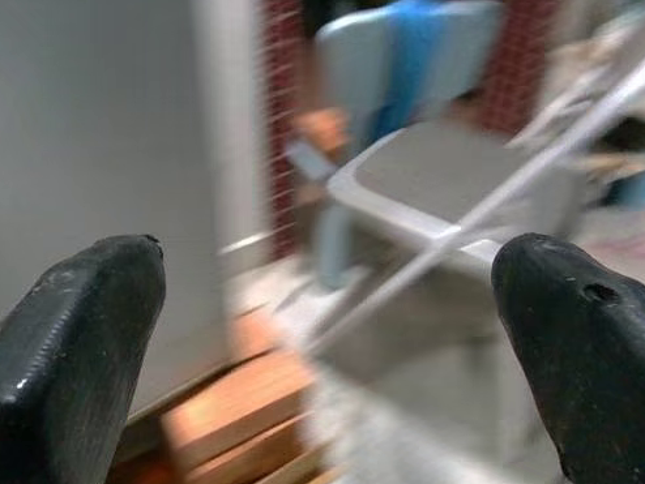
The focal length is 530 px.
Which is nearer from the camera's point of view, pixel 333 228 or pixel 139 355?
pixel 139 355

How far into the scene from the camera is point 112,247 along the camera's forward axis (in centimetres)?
8.5

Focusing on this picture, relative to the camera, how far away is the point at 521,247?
9.7cm

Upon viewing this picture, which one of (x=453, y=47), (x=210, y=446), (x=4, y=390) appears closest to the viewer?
(x=4, y=390)

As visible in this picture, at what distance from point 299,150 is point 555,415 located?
42.31 inches

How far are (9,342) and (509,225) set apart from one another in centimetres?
82.3

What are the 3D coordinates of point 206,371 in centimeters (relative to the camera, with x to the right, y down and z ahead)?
(-16.7, 18.7, 76.3)

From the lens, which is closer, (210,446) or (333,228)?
(210,446)

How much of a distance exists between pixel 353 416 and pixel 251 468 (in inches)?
10.76

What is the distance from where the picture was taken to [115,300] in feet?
0.250

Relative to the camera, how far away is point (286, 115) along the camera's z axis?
3.542ft

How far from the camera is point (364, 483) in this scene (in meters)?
0.913

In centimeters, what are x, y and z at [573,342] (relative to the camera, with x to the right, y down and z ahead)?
(3.6, 1.4, 7.7)

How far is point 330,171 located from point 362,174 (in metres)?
0.169

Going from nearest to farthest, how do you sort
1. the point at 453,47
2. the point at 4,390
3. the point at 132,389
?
the point at 4,390
the point at 132,389
the point at 453,47

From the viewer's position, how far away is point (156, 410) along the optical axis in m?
0.779

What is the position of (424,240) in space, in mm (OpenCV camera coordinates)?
(152, -2, 797)

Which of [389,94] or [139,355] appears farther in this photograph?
[389,94]

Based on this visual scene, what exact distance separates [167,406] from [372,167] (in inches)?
20.75

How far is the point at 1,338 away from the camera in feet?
0.207

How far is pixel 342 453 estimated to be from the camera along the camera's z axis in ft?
3.137

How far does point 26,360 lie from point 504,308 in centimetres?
8.0

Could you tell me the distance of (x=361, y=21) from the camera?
0.860 m
